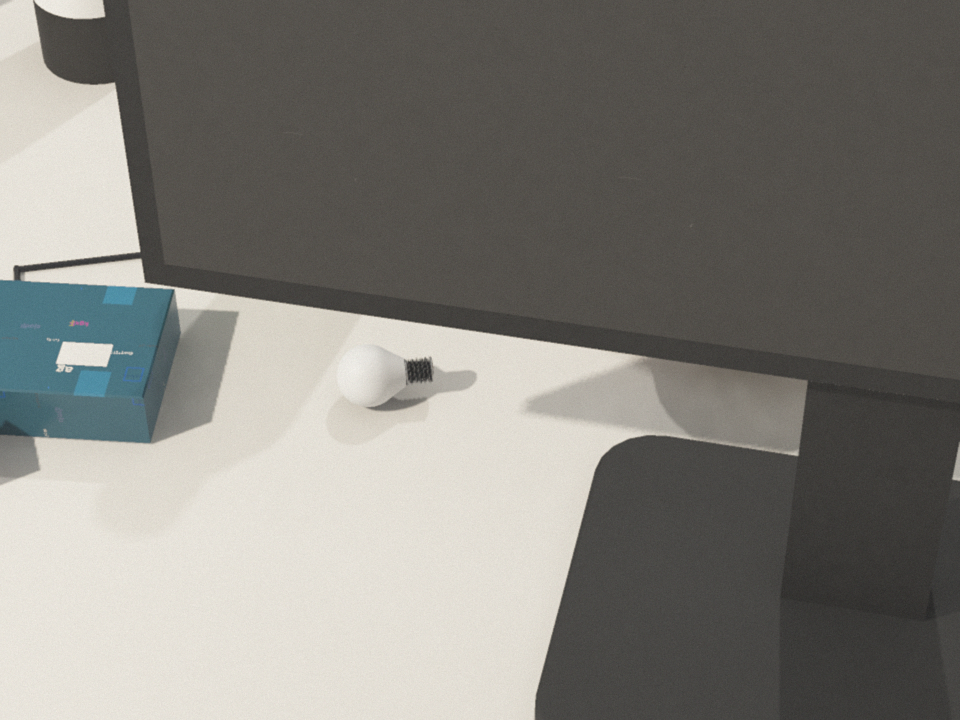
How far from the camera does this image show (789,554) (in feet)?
2.748

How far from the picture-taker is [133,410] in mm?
919

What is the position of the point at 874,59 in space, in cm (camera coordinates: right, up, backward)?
(11.9, 9.0, -66.8)

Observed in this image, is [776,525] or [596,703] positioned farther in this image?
[776,525]

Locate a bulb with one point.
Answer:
(379, 374)

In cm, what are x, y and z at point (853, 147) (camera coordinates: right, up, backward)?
(11.6, 6.6, -69.2)

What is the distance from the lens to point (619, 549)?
0.874 metres

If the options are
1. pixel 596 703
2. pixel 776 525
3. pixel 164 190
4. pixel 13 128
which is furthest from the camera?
pixel 13 128

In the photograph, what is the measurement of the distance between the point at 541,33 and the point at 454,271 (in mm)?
107

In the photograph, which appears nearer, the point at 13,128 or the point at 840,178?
the point at 840,178

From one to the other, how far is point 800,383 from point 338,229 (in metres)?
0.273

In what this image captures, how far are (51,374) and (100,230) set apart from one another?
0.129 metres

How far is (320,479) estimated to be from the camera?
917mm

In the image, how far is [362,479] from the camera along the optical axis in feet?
3.007

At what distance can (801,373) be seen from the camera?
761 mm

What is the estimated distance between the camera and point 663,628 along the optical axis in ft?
2.771

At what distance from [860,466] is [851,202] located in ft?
0.422

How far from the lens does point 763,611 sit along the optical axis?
2.789 ft
